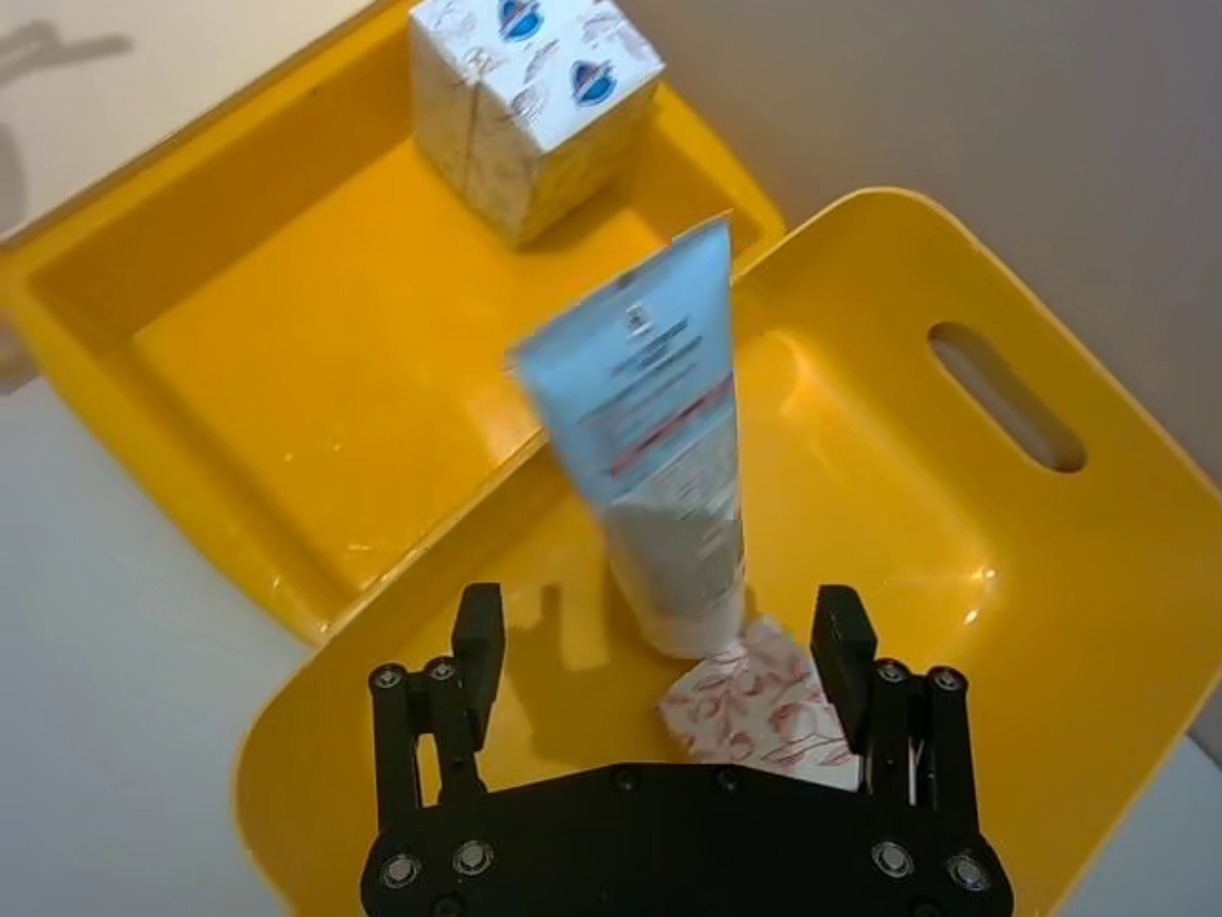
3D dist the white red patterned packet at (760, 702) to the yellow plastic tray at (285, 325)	259mm
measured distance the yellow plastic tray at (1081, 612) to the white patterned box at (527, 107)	298mm
